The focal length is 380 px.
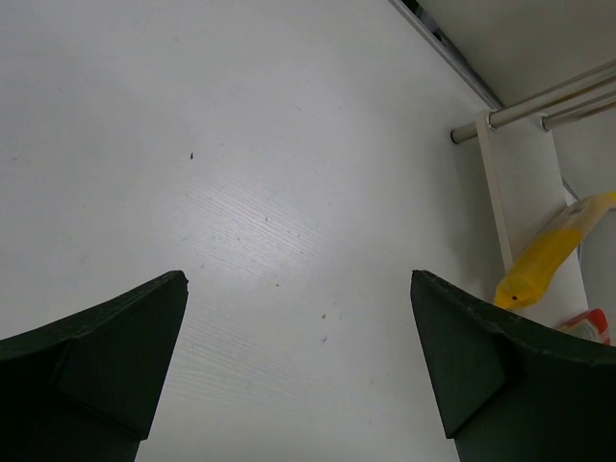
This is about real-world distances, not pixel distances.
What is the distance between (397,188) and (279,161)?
0.607 ft

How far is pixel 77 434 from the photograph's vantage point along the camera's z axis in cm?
8.5

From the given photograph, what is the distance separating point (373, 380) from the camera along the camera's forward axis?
1.520 ft

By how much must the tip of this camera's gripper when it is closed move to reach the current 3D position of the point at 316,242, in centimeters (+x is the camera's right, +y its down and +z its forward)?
(1.2, -1.0, 29.4)

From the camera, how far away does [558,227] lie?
563 millimetres

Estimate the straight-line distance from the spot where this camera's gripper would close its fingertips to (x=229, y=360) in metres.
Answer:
0.258

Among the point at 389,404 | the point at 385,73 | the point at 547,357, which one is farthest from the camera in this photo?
the point at 385,73

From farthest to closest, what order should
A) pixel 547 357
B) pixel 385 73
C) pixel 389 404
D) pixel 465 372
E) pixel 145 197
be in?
pixel 385 73 → pixel 389 404 → pixel 145 197 → pixel 465 372 → pixel 547 357

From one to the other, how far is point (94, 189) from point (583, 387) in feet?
1.191

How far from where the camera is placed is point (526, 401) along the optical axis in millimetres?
67

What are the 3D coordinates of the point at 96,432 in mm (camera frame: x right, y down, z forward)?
(-53, 48, 91)

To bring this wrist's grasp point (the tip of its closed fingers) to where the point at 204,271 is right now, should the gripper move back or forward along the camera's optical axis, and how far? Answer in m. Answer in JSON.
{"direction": "forward", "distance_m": 0.221}

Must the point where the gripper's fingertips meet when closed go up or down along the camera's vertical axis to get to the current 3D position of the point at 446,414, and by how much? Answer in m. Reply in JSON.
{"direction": "down", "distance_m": 0.037}

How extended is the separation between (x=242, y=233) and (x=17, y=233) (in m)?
0.189

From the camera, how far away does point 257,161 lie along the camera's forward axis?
0.416 meters

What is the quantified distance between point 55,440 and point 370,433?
0.439m

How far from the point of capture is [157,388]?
0.125 metres

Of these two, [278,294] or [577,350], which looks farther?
[278,294]

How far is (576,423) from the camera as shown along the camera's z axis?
0.188ft

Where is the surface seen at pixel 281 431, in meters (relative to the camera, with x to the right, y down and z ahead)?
(-0.030, 0.204, 0.391)

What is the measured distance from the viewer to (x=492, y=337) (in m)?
0.079

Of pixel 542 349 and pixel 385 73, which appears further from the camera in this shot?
pixel 385 73

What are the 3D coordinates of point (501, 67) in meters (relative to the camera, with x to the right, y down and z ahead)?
(0.345, -0.304, 0.672)

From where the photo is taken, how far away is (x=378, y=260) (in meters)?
0.492

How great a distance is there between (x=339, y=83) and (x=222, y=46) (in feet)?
0.521

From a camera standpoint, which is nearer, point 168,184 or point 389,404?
point 168,184

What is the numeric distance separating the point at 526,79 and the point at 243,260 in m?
0.620
